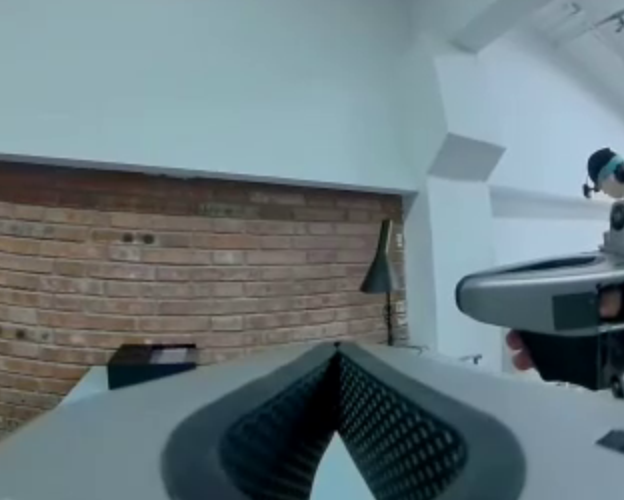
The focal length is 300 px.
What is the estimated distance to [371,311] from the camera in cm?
126.6

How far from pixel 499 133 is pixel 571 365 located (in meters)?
1.37

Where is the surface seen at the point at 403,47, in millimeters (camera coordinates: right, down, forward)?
(458, -1022, 1257)

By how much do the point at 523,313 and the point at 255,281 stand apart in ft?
3.32

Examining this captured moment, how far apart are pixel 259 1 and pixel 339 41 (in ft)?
1.28

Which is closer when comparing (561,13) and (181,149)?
(181,149)

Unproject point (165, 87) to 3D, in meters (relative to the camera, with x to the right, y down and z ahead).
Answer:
(-0.504, -0.524, 0.859)

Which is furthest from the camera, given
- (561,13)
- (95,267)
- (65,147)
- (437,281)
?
(561,13)

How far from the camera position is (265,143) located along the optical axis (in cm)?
98.6

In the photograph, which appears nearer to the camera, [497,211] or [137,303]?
[137,303]

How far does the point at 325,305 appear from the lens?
1192mm

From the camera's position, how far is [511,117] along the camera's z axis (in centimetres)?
158.5

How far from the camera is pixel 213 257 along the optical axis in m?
1.04

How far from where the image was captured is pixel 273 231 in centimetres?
112.7

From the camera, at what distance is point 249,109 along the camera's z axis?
966mm

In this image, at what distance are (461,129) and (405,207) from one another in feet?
1.40

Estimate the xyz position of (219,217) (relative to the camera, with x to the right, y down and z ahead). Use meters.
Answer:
(-0.334, -0.112, 1.055)

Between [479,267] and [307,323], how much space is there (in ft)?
2.60

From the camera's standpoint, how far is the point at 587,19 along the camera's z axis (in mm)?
1534

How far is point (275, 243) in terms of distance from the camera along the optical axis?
3.699ft

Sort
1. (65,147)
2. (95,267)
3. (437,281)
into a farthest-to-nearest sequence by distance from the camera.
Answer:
(437,281), (95,267), (65,147)

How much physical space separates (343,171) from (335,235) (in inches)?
10.55

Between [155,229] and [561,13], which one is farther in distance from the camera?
[561,13]
